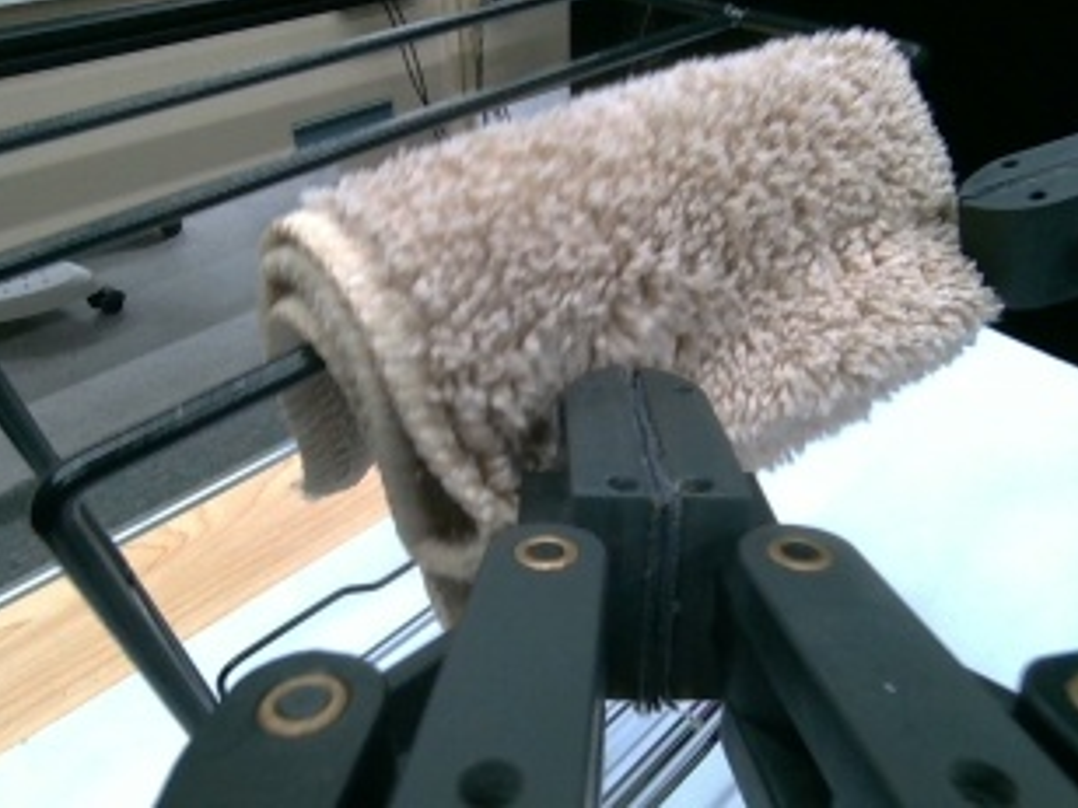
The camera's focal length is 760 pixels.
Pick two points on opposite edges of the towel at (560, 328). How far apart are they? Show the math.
Physical size ≈ 12.8 cm
Edge pixels: (298, 445), (948, 156)
Apparent size = √((948 - 298)² + (445 - 156)²) = 711 px
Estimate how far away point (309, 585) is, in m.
0.375
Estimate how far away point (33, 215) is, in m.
1.148
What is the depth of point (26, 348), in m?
1.512
